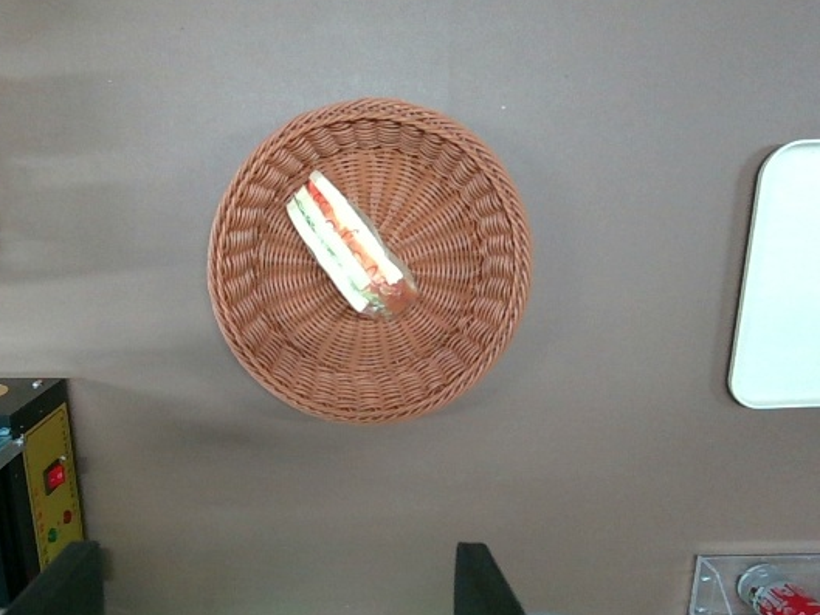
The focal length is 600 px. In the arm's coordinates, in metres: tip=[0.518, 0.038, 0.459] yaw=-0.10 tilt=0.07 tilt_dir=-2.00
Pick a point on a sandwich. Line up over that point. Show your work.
Sandwich: at (349, 243)
Where the gripper would land: (323, 308)
Error right in the picture ≈ 0.024 m
Error up in the picture ≈ 0.067 m
Picture right, in the arm's axes = (cos(yaw), sin(yaw)) = (cos(-0.10), sin(-0.10)) = (0.995, -0.100)
Picture up, in the arm's axes = (-sin(yaw), cos(yaw)) = (0.100, 0.995)
Move = error right × picture right + error up × picture up = 0.024 × (0.995, -0.100) + 0.067 × (0.100, 0.995) = (0.031, 0.064) m
Goal = tip + move = (0.518, 0.038) + (0.031, 0.064) = (0.549, 0.102) m
Distance to move = √(0.031² + 0.064²) = 0.071 m
Lined up before the move (within 0.02 m)? 0.071 ≥ 0.02, so no
